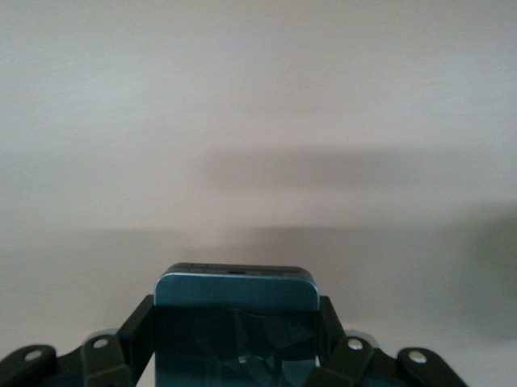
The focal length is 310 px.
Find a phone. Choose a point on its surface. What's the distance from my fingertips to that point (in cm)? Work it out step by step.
Where the fingertips would meet: at (239, 308), depth: about 16.4 cm
Phone: at (236, 324), depth: about 13.7 cm
Forward = object depth - fingertip depth = 13.7 - 16.4 = -2.7 cm
Right of the fingertips: about 0.0 cm
Down from the fingertips: about -0.2 cm
Straight-line distance = sqrt(forward^2 + right^2 + down^2) = sqrt((-2.7)^2 + 0.0^2 + (-0.2)^2) = 2.7 cm
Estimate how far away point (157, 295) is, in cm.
13.8
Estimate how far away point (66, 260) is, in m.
0.26
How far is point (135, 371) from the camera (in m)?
0.12
